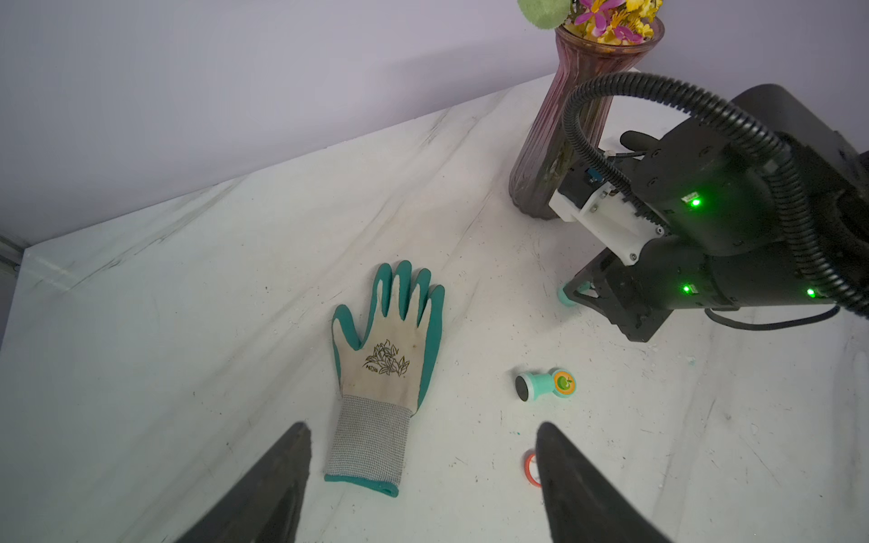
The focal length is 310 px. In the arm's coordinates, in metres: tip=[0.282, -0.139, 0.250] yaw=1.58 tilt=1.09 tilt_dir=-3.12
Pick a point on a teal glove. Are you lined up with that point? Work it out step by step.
Teal glove: pixel (391, 358)
Going straight down, the gripper lands at: (435, 480)
Gap right in the image ≈ -0.046 m
Gap up in the image ≈ 0.104 m
Image right, in the arm's axes = (cos(yaw), sin(yaw)) = (cos(1.58), sin(1.58)) = (-0.009, 1.000)
Image up, in the arm's axes = (-sin(yaw), cos(yaw)) = (-1.000, -0.009)
Move = gap right · image right + gap up · image up = -0.046 · (-0.009, 1.000) + 0.104 · (-1.000, -0.009) = (-0.104, -0.047) m
Target = tip + move = (0.282, -0.139) + (-0.104, -0.047) = (0.178, -0.186) m
Length of the move = √((-0.104)² + (-0.047)²) = 0.114 m
Lined up (within 0.02 m)? 0.114 ≥ 0.02, so no
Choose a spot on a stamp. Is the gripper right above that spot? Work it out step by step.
Stamp: pixel (545, 386)
Going straight down, the gripper lands at: (435, 480)
Gap right in the image ≈ 0.116 m
Gap up in the image ≈ 0.075 m
Image right, in the arm's axes = (cos(yaw), sin(yaw)) = (cos(1.58), sin(1.58)) = (-0.009, 1.000)
Image up, in the arm's axes = (-sin(yaw), cos(yaw)) = (-1.000, -0.009)
Move = gap right · image right + gap up · image up = 0.116 · (-0.009, 1.000) + 0.075 · (-1.000, -0.009) = (-0.076, 0.115) m
Target = tip + move = (0.282, -0.139) + (-0.076, 0.115) = (0.206, -0.024) m
Length of the move = √((-0.076)² + 0.115²) = 0.138 m
Lined up (within 0.02 m)? 0.138 ≥ 0.02, so no
